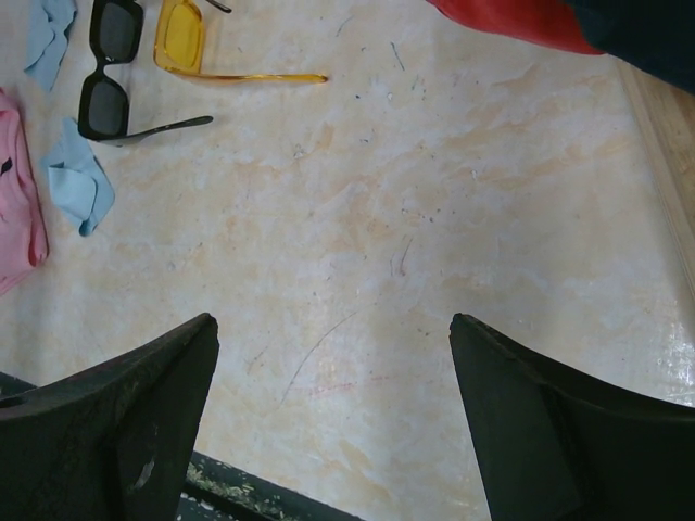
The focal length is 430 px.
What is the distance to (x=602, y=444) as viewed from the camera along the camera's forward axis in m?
0.064

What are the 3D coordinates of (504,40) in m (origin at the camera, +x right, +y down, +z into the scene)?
(0.098, -0.139, 0.262)

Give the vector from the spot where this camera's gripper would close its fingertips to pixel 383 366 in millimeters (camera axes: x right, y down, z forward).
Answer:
(29, 51, 147)

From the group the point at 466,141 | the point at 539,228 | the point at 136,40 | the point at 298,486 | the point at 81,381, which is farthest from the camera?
the point at 136,40

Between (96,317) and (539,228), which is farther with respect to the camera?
(96,317)

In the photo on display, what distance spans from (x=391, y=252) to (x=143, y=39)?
13.86 inches

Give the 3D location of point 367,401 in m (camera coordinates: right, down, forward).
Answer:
(0.014, 0.097, 0.301)

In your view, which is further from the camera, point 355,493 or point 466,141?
point 355,493

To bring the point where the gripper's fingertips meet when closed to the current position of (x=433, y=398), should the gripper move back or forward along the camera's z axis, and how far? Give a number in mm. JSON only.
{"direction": "forward", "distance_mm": 130}

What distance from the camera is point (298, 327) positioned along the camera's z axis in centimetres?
33.2

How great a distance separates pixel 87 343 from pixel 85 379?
1.467 feet

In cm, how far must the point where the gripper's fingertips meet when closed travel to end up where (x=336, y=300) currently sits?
16.7

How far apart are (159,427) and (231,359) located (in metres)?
0.273

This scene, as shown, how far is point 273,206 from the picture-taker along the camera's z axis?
346mm

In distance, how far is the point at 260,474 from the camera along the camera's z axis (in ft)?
1.135

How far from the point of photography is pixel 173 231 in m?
0.402

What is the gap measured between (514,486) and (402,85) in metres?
0.265

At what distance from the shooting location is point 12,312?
1.789 ft

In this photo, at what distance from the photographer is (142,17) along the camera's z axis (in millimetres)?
431

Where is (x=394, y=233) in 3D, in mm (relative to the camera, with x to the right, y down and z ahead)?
(33, -21, 295)

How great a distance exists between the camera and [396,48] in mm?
297

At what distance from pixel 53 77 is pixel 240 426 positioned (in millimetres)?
472

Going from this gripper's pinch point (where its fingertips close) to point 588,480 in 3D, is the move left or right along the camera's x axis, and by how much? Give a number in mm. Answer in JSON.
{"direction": "right", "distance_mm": 43}

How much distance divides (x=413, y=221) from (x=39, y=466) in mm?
251

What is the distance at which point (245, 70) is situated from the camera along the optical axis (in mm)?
364

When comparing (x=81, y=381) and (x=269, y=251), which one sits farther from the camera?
(x=269, y=251)

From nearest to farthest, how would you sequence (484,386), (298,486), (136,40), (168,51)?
(484,386)
(298,486)
(168,51)
(136,40)
